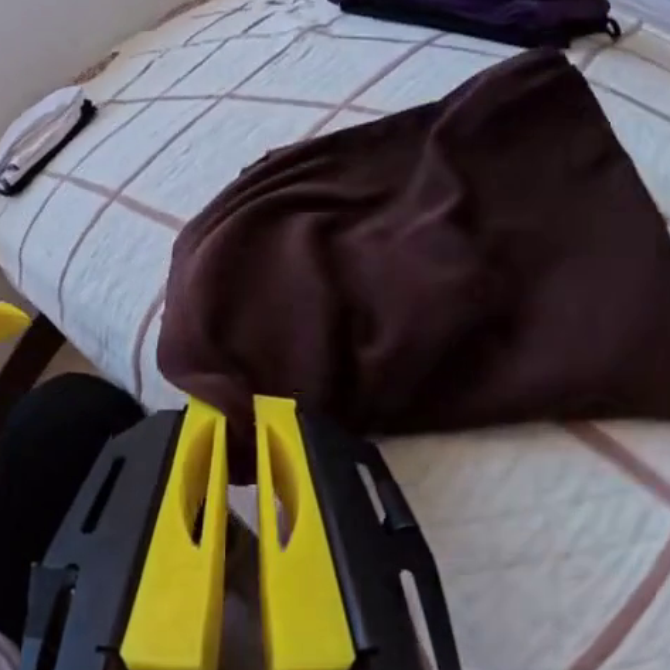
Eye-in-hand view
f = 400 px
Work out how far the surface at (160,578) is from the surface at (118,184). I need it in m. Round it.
About 0.47 m.
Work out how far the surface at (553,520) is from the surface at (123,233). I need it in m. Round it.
About 0.41 m.
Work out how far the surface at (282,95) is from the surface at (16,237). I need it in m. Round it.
About 0.43 m.
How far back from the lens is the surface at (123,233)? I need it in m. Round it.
Close to 0.36 m.
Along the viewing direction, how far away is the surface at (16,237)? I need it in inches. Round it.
19 in from the camera.
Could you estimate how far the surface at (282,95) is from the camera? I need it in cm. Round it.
I'd estimate 42 cm.
